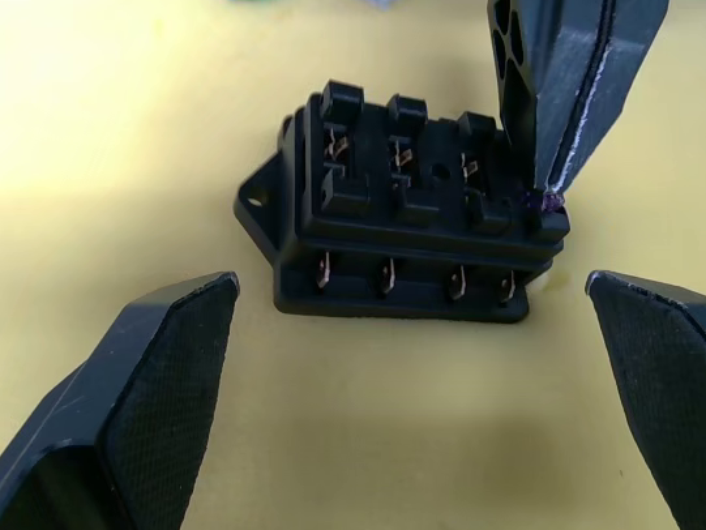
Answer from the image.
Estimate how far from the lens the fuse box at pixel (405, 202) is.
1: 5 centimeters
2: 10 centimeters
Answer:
2
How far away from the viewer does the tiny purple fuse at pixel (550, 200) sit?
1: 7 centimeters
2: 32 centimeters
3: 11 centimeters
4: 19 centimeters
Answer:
3
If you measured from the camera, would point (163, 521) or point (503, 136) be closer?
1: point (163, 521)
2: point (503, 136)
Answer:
1
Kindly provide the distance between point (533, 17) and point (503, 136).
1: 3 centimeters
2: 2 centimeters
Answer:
1
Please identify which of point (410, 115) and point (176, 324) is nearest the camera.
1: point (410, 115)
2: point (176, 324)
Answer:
2
